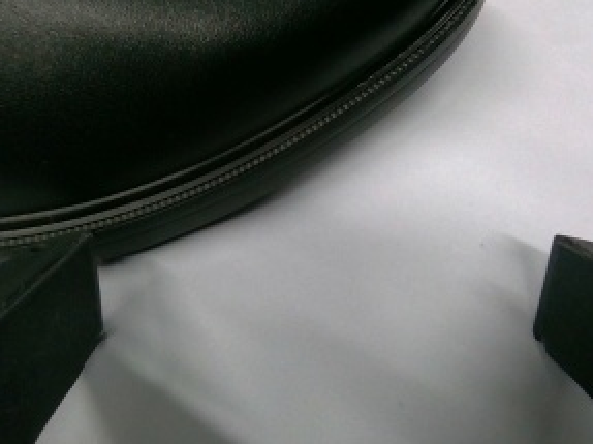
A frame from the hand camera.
| the surface at (x=532, y=149) distance from viewpoint | 139 mm |
| depth of the surface at (x=77, y=360) | 78 mm |
| the surface at (x=366, y=54) z-depth | 111 mm |
| the surface at (x=377, y=244) depth estimate | 126 mm |
| true distance the surface at (x=141, y=184) to the surface at (x=77, y=360) | 47 mm |
| distance camera to the surface at (x=141, y=184) | 110 mm |
| depth of the surface at (x=151, y=378) | 109 mm |
